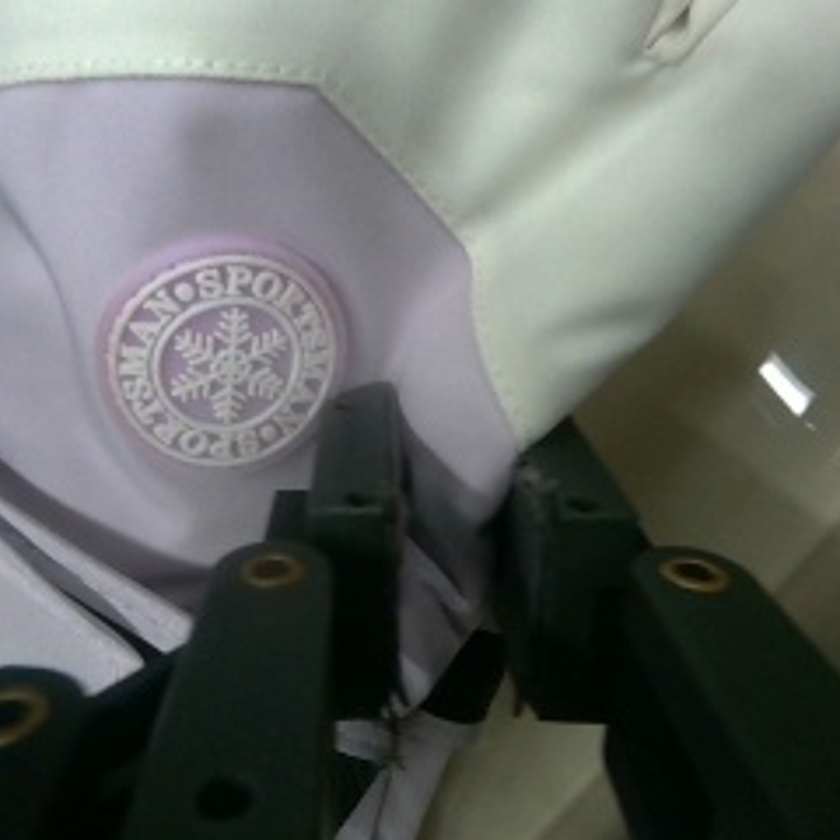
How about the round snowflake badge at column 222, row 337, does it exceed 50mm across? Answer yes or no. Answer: no
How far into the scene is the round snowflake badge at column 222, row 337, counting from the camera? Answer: Approximately 85mm.
